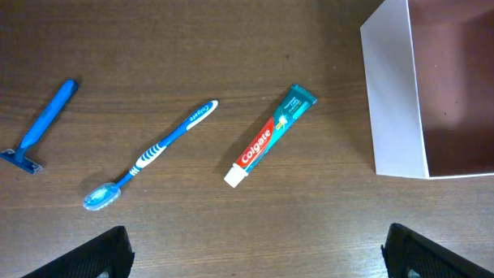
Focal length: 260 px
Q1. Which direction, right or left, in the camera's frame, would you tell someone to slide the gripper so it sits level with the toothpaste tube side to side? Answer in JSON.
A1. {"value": "right"}

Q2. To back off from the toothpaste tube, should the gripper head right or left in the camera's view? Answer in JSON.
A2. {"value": "left"}

